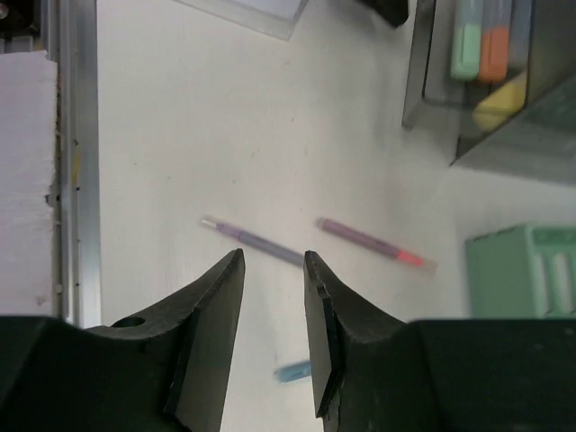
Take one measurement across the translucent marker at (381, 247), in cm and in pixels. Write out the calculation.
Physical size ≈ 12.2 cm
Opposite edges: (317, 221), (435, 269)
Size in the image = √((435 - 317)² + (269 - 221)²) = 127 px
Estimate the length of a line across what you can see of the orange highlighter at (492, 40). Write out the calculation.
Physical size ≈ 2.3 cm
Opposite edges: (482, 40), (509, 42)
Size in the image = √((509 - 482)² + (42 - 40)²) = 27 px
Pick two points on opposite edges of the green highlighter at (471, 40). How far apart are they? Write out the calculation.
Physical size ≈ 2.3 cm
Opposite edges: (454, 39), (481, 41)
Size in the image = √((481 - 454)² + (41 - 39)²) = 27 px
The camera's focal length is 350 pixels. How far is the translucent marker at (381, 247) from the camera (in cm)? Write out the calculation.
Distance from the camera = focal length · physical size / size in the image = 350 · 12.2 / 127 = 33.6 cm
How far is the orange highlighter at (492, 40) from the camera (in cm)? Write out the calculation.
Distance from the camera = focal length · physical size / size in the image = 350 · 2.3 / 27 = 29.8 cm
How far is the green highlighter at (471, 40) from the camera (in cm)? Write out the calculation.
Distance from the camera = focal length · physical size / size in the image = 350 · 2.3 / 27 = 29.8 cm
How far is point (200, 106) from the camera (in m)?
0.365
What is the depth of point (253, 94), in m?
0.369
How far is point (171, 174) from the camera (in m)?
0.351
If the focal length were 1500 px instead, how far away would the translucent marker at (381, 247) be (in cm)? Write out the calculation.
Distance from the camera = focal length · physical size / size in the image = 1500 · 12.2 / 127 = 144.1 cm
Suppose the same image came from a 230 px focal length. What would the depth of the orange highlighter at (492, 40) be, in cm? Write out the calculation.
Distance from the camera = focal length · physical size / size in the image = 230 · 2.3 / 27 = 19.6 cm
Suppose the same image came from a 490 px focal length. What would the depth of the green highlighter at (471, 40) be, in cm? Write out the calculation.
Distance from the camera = focal length · physical size / size in the image = 490 · 2.3 / 27 = 41.7 cm
